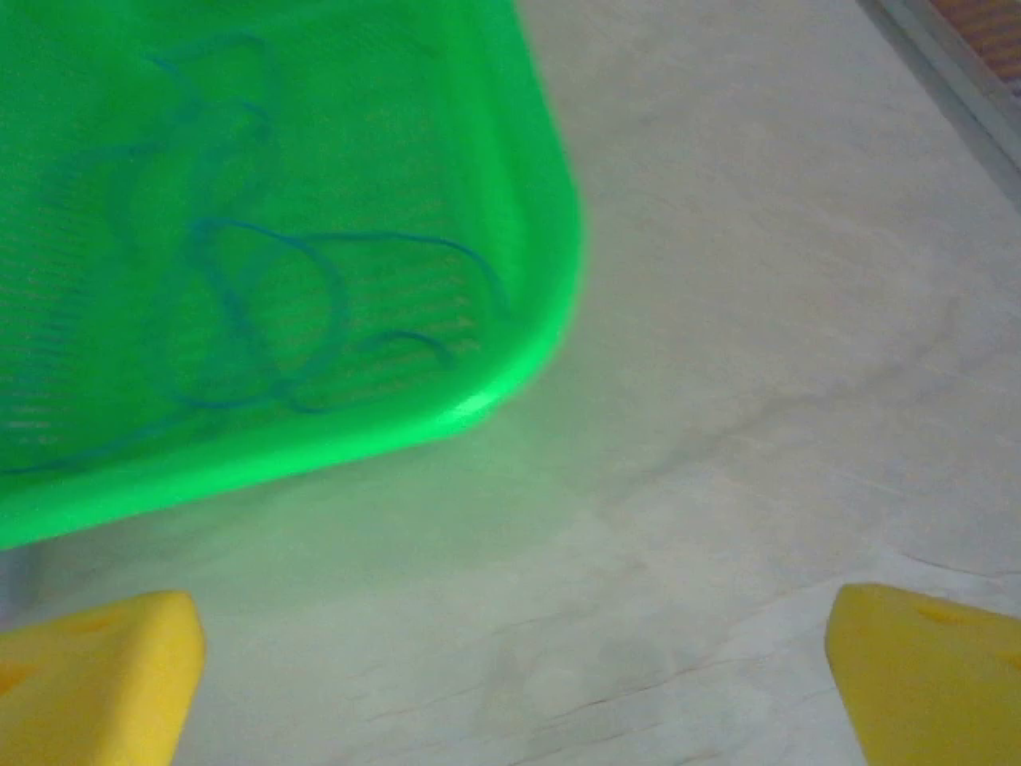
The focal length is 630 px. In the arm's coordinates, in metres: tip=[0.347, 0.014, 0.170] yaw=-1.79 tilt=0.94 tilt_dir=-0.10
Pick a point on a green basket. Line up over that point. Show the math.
Green basket: at (401, 96)
Spot straight below the gripper: (579, 667)
Error right in the picture ≈ -0.079 m
Error up in the picture ≈ 0.291 m
Picture right, in the arm's axes = (cos(yaw), sin(yaw)) = (cos(-1.79), sin(-1.79)) = (-0.217, -0.976)
Picture up, in the arm's axes = (-sin(yaw), cos(yaw)) = (0.976, -0.217)
Move = error right × picture right + error up × picture up = -0.079 × (-0.217, -0.976) + 0.291 × (0.976, -0.217) = (0.301, 0.014) m
Target = tip + move = (0.347, 0.014) + (0.301, 0.014) = (0.648, 0.028) m
Length of the move = √(0.301² + 0.014²) = 0.301 m
Already lined up (within 0.02 m)? 0.301 ≥ 0.02, so no
